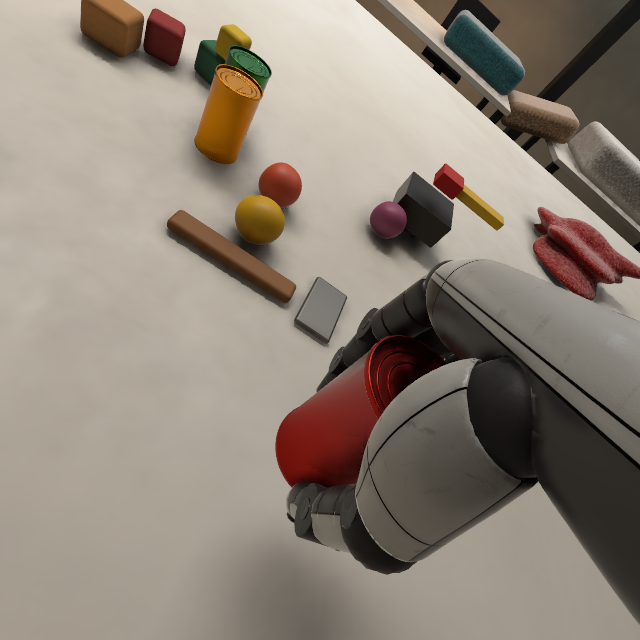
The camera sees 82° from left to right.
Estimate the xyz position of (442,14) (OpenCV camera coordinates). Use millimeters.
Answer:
(1584, -3950, 4740)

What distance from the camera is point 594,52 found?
397.2cm

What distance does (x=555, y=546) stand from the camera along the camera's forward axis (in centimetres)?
45.6

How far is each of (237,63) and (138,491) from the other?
50.6cm

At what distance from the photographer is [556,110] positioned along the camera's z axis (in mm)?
3044

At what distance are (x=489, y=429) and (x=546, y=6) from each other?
6.35 m

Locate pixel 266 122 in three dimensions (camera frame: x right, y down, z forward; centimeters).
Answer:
(-9.3, -34.2, 63.4)

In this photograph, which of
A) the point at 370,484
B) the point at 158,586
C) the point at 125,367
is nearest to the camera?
the point at 370,484

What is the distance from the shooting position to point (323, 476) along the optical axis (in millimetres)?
195

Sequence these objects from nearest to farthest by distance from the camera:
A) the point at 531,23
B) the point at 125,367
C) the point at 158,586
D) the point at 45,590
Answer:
the point at 45,590 → the point at 158,586 → the point at 125,367 → the point at 531,23

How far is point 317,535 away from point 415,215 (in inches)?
22.21

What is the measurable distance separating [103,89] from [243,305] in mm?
346

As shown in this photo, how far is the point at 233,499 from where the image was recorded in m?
0.30

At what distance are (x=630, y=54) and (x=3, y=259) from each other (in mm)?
6612

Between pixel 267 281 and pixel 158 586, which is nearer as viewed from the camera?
pixel 158 586

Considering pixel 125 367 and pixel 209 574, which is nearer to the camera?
pixel 209 574

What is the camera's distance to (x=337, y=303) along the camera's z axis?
18.60 inches

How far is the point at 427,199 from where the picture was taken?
636 mm

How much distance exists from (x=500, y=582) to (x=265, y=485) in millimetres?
282

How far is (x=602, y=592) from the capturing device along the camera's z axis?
456mm

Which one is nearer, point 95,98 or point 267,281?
point 267,281

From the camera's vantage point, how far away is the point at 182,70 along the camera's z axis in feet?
1.92

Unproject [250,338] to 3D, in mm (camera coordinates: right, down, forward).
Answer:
(-73, 20, 386)
